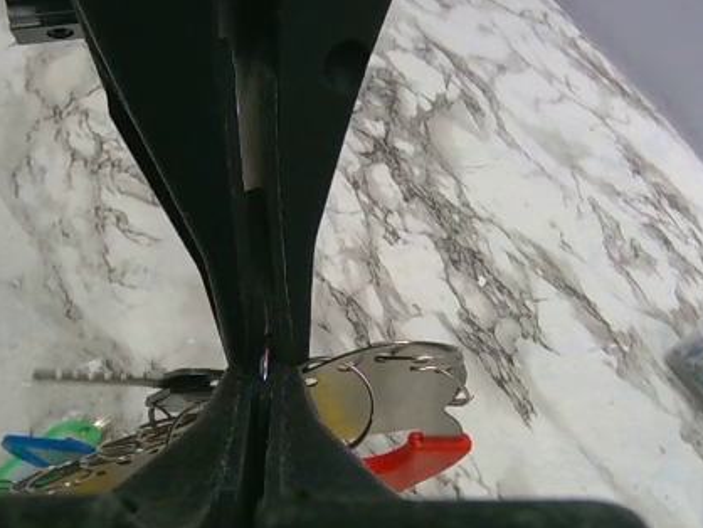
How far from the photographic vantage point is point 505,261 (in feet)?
1.35

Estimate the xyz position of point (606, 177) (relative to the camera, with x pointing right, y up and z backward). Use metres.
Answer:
(0.193, 0.066, -0.523)

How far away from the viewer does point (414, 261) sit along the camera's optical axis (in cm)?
38.1

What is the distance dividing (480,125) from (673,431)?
9.78 inches

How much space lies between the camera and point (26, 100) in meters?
0.35

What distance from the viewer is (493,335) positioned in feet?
1.20

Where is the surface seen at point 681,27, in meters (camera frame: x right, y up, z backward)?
(0.295, 0.211, -0.624)

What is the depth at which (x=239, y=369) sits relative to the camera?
136 mm

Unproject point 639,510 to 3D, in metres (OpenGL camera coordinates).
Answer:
(0.140, -0.121, -0.327)

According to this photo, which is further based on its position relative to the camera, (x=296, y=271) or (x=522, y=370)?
(x=522, y=370)

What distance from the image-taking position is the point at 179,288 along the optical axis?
1.008 ft

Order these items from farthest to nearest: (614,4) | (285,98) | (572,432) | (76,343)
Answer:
(614,4) → (572,432) → (76,343) → (285,98)

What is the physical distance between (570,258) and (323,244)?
0.17 metres

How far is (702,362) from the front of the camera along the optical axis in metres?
0.39

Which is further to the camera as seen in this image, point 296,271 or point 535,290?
point 535,290

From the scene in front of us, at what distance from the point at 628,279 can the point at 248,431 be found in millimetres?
399

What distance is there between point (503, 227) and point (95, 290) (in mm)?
259

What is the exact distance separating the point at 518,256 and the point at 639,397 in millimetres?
107

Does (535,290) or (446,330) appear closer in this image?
(446,330)

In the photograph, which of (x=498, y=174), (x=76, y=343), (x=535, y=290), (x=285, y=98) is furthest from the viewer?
(x=498, y=174)

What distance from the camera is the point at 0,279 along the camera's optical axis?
274mm

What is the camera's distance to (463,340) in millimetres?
356

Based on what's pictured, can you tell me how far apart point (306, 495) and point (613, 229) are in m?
0.45
